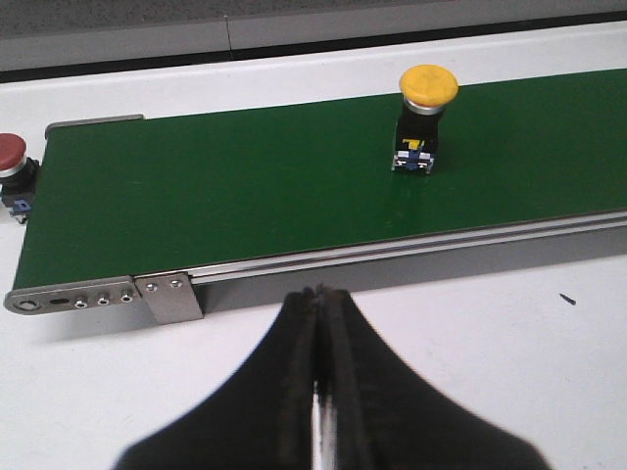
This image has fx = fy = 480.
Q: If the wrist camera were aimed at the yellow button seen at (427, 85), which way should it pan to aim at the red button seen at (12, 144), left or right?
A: left
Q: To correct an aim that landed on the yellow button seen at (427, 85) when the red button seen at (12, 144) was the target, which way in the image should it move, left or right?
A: left
